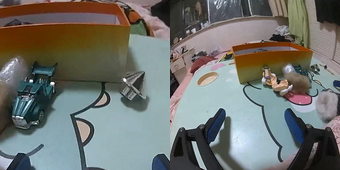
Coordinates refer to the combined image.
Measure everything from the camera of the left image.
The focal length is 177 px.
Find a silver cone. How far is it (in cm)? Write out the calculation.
Pixel: (133, 85)
Edges: (132, 72), (133, 99)
Apparent size = √((133 - 132)² + (99 - 72)²) = 27 px
True size ≈ 2.7 cm
Depth = focal length · true size / apparent size = 177 · 2.7 / 27 = 17.7 cm
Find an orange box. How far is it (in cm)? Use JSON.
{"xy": [39, 48], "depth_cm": 16.4}
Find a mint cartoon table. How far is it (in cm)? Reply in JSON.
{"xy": [149, 126], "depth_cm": 15.2}
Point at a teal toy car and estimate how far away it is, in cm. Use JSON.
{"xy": [34, 96], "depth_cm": 14.5}
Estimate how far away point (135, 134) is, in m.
0.146
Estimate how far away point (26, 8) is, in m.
0.242
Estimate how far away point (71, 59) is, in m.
0.174
